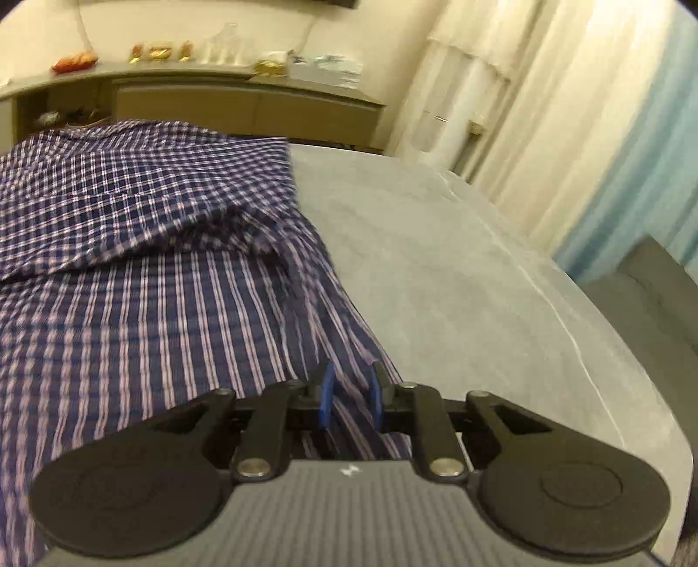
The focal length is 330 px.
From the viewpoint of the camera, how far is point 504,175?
4.774 ft

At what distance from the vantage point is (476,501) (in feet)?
0.167

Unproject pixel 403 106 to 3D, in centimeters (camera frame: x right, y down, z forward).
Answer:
(27.5, -98.5, 145.3)

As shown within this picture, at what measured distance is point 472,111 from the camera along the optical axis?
137.4 centimetres

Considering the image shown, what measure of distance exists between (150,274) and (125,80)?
3.788ft

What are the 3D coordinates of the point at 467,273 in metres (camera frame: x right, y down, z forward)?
(0.112, -0.024, 0.296)

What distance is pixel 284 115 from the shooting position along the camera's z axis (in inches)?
44.48

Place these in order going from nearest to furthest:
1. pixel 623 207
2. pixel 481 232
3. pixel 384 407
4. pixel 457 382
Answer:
pixel 384 407
pixel 457 382
pixel 481 232
pixel 623 207

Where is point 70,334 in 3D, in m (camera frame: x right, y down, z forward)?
(-0.151, 0.020, 0.127)

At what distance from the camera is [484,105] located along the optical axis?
1350 millimetres

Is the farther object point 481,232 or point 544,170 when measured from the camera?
point 544,170

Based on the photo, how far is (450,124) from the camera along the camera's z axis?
54.60 inches

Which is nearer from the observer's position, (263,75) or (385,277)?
(385,277)

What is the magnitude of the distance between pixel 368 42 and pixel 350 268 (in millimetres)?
1603

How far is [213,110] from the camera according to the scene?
3.226 feet

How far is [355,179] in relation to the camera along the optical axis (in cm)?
37.0

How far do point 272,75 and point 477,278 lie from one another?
4.365ft

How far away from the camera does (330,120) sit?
1227mm

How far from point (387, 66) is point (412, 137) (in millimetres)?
432

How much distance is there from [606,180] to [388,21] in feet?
4.212

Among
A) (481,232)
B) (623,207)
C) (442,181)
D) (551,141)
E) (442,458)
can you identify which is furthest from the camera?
(551,141)

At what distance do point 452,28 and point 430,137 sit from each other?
60.3 centimetres

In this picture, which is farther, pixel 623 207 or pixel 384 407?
pixel 623 207
